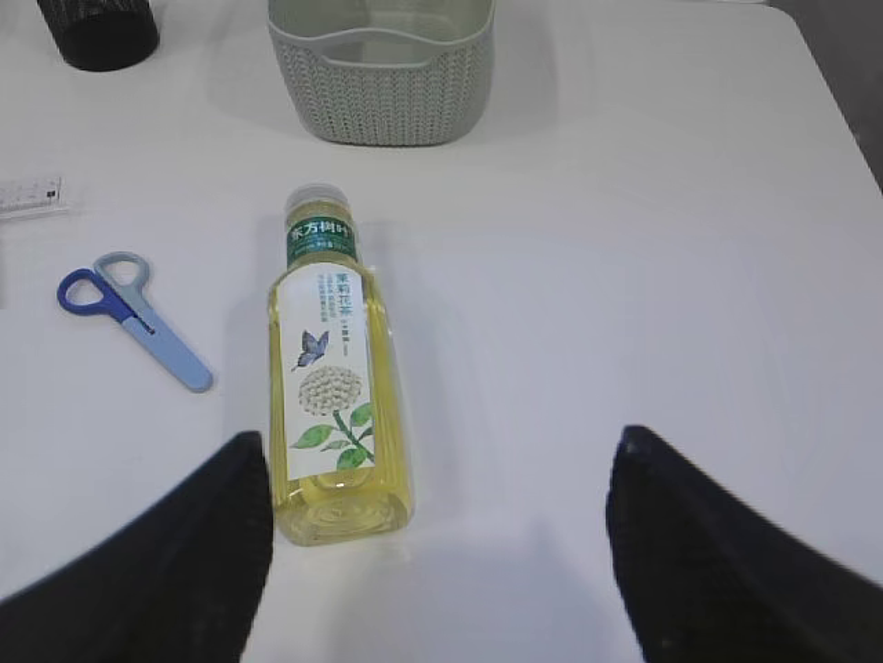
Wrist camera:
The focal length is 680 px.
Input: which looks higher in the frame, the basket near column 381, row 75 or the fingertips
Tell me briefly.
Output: The basket near column 381, row 75 is higher in the frame.
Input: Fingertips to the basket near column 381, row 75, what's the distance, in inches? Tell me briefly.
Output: It's 14.4 in.
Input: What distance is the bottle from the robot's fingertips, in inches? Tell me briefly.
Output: Estimated at 7.8 in.
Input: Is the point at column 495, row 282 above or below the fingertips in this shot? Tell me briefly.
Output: In the shot, the point at column 495, row 282 is above the fingertips.
